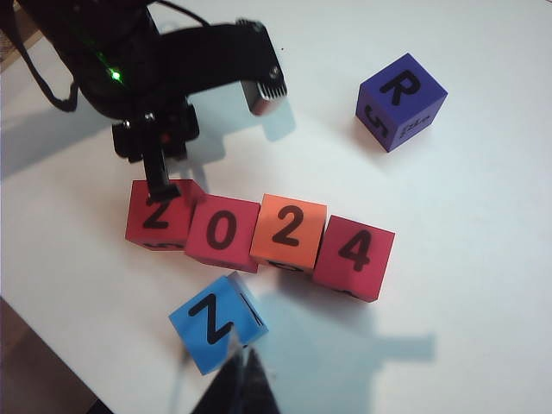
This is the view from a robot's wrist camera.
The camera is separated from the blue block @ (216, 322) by 11.2 inches.
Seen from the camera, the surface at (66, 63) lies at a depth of 8.8 inches.
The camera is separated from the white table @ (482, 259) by 12.9 inches.
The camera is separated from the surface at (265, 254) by 11.6 inches.
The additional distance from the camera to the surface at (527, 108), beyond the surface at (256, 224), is 2.4 inches.
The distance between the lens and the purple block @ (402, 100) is 12.7 inches.
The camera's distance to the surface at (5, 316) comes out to 43.6 inches.
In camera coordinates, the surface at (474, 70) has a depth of 14.9 inches.
